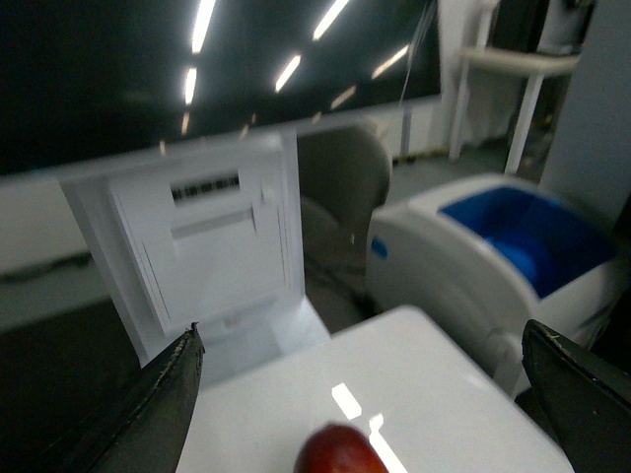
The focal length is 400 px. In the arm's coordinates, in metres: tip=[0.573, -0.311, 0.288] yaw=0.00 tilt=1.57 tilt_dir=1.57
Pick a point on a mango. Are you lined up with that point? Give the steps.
Mango: pixel (340, 452)
Spot straight below the gripper: below the picture
Error right in the picture ~ 0.000 m
Error up in the picture ~ 0.066 m
Picture right, in the arm's axes = (cos(yaw), sin(yaw)) = (cos(0.00), sin(0.00)) = (1.000, 0.000)
Picture up, in the arm's axes = (-sin(yaw), cos(yaw)) = (0.000, 1.000)
Move = error right * picture right + error up * picture up = 0.000 * (1.000, 0.000) + 0.066 * (0.000, 1.000) = (0.000, 0.066) m
New position = tip + move = (0.573, -0.311) + (0.000, 0.066) = (0.573, -0.245) m
Distance to move = sqrt(0.000**2 + 0.066**2) = 0.066 m
Lined up (within 0.02 m)? 0.066 >= 0.02, so no
